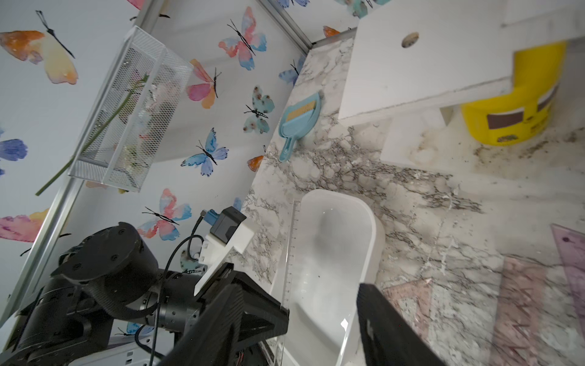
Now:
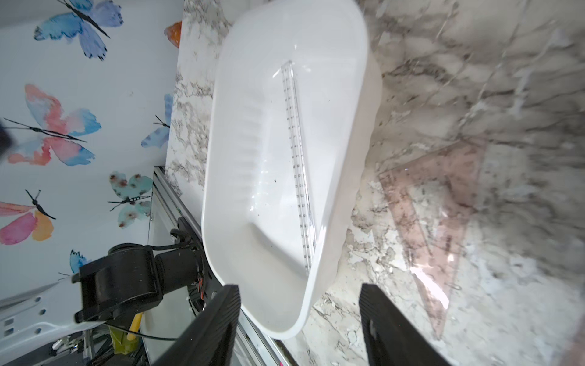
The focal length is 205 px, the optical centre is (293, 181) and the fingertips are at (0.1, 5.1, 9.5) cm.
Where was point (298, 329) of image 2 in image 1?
out of view
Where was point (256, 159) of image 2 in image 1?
[305, 257]
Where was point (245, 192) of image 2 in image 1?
[295, 279]
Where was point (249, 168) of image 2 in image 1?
[300, 262]
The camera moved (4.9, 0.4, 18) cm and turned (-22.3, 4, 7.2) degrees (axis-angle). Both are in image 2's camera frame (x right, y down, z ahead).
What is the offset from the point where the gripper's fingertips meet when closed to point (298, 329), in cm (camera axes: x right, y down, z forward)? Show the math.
In image 1: out of view, so can't triangulate
Depth by eye: about 14.7 cm
Right of the camera: about 0.3 cm
Down from the camera: about 9.9 cm
From the fingertips = (right, down, depth) - fingertips = (0.3, 9.9, 14.7) - (0.1, 5.1, 9.5) = (0.2, 4.8, 5.2) cm
If I closed now, would that point be between the fingertips? no
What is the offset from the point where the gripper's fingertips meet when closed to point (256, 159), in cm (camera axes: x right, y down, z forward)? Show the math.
In image 1: (305, 257)
Lens distortion: small
With the camera's turn undone = (305, 257) rotated by (22.3, -4, -7.2) degrees = (294, 173)
Disparity in x = 294 - 256 = 38 px
Pixels from centre = 294 - 293 = 1 px
Depth = (focal length * move right - pixels from centre * move ahead) / disparity = (205 * 4.9 - 1 * 18) / 38 = (1004.5 - 18) / 38 = 986.5 / 38 = 26.0 cm
Right of the camera: about -4.7 cm
Down from the camera: about -2.6 cm
From the fingertips = (right, down, depth) - fingertips = (-4.7, -2.6, 26.0) - (0.1, 5.1, 9.5) = (-4.8, -7.7, 16.5) cm
If I closed now, would that point be between the fingertips? no
